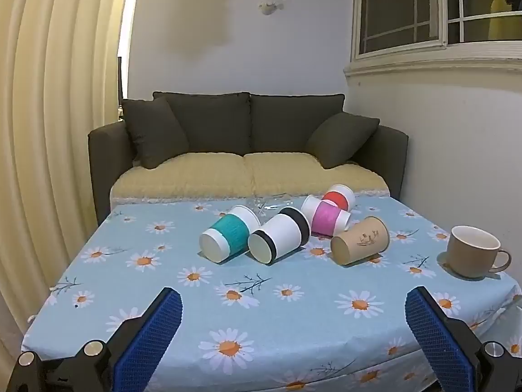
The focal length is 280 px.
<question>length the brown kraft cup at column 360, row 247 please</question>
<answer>Around 107 millimeters</answer>
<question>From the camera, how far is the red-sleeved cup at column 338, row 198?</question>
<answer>Around 611 millimeters</answer>
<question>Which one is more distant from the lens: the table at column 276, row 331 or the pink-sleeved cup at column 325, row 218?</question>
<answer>The pink-sleeved cup</answer>
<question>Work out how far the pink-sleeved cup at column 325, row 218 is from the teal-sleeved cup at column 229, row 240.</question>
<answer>Around 194 millimeters</answer>
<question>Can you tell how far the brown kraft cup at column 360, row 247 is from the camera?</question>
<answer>Around 445 millimeters</answer>
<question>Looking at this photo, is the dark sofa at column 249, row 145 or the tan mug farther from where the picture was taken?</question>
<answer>The dark sofa</answer>
